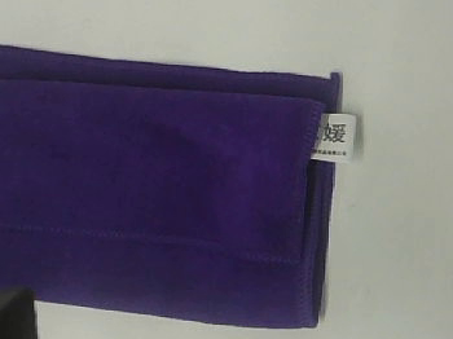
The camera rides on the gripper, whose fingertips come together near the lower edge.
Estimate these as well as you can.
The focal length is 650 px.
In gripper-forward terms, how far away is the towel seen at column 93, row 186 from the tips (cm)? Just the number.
20.1

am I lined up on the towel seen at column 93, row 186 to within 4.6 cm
No.

